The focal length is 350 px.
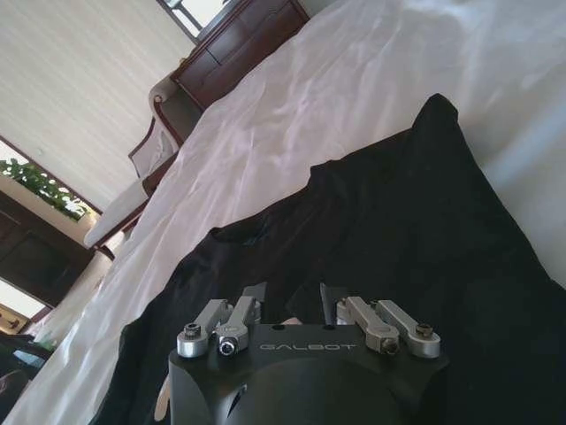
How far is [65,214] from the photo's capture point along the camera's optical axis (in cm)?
468.5

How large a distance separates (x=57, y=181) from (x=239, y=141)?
157.35 inches

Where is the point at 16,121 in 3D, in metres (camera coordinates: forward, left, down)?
(3.483, 2.672, -0.958)

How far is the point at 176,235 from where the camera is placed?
1.963 ft

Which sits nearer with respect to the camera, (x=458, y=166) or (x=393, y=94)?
(x=458, y=166)

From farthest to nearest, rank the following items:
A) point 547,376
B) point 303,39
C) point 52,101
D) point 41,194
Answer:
1. point 41,194
2. point 52,101
3. point 303,39
4. point 547,376

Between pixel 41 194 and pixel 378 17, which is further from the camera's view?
pixel 41 194

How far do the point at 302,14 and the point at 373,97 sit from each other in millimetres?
2416

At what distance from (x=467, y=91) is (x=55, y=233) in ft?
16.337

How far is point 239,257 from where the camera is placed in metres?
0.376

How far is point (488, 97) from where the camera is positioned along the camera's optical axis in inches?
11.51

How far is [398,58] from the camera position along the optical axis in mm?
459

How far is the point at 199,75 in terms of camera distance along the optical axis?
273.4cm

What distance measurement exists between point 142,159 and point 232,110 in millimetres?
2708

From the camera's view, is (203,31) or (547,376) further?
(203,31)

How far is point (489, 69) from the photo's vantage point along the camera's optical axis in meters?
0.318

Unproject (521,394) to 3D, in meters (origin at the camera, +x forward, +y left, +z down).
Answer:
(0.143, -0.101, 0.075)

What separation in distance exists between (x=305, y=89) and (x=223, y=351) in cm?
62.3

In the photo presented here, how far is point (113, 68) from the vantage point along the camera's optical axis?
3.148 m

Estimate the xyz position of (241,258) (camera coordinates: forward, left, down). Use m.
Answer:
(0.371, 0.039, 0.046)

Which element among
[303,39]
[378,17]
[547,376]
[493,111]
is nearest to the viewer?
[547,376]

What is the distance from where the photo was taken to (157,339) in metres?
0.371

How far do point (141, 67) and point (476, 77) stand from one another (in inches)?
133.36
